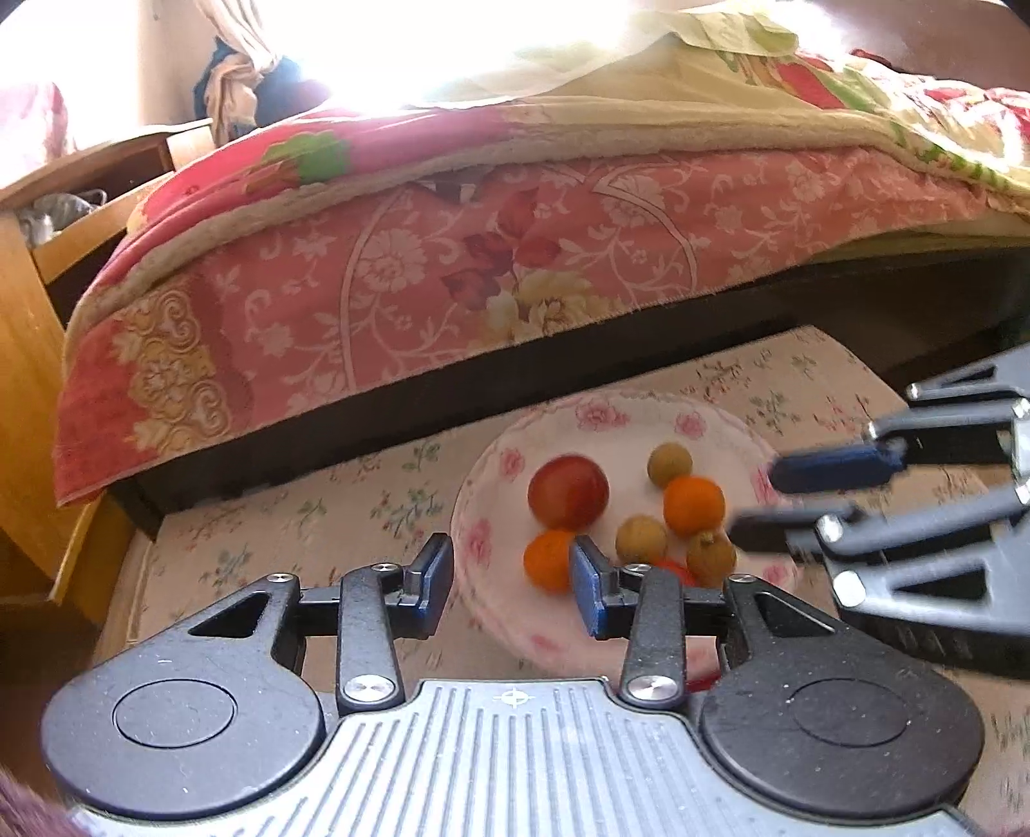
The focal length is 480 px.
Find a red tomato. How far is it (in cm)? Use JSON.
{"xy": [566, 495], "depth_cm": 23.4}
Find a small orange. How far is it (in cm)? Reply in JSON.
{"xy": [692, 501], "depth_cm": 23.0}
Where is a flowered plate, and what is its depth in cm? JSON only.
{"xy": [613, 428], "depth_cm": 29.4}
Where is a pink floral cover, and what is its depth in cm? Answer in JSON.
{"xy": [387, 286], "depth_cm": 28.2}
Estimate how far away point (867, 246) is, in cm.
35.0
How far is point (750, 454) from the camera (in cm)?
25.0
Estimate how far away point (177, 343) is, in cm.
26.2
